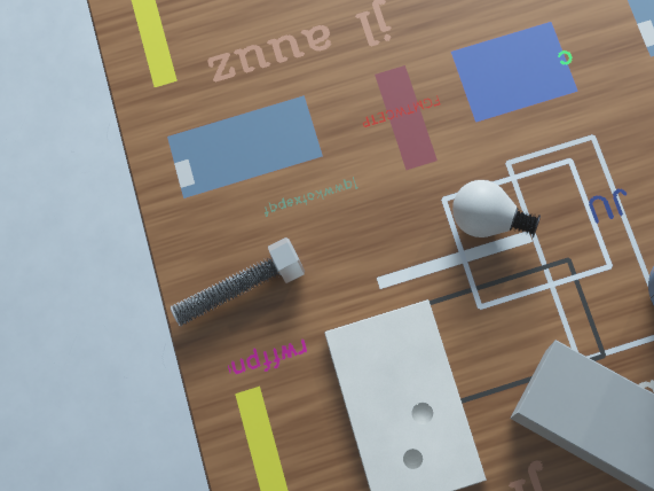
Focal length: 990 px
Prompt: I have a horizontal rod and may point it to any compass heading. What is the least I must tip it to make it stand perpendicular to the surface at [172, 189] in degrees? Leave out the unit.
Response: 90

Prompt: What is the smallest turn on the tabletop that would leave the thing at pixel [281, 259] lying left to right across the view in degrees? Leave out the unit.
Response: 27

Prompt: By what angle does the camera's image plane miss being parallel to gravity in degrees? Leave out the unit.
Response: 75

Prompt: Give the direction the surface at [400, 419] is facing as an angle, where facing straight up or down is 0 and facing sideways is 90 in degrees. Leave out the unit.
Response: 0

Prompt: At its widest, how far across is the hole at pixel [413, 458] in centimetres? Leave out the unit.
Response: 1.3

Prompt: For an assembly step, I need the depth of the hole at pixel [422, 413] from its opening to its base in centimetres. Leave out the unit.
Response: 0.4

